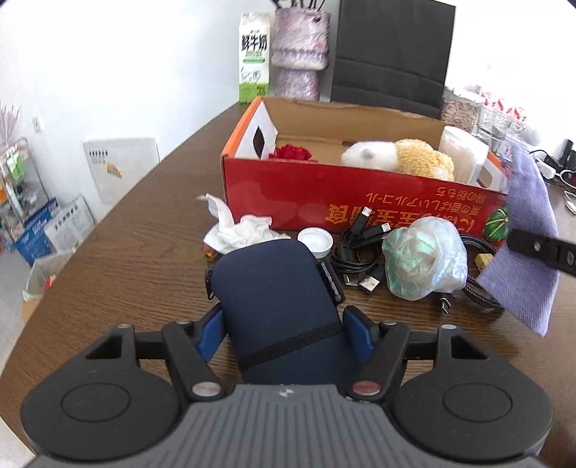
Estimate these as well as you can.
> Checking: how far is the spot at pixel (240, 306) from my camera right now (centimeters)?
13.5 cm
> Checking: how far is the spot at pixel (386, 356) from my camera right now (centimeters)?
7.4 cm
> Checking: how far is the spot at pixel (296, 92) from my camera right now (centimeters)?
57.5 cm
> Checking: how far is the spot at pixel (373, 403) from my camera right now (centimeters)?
5.4 cm
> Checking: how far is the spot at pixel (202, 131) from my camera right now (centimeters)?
45.1 cm
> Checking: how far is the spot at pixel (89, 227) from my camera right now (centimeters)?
116.7 cm
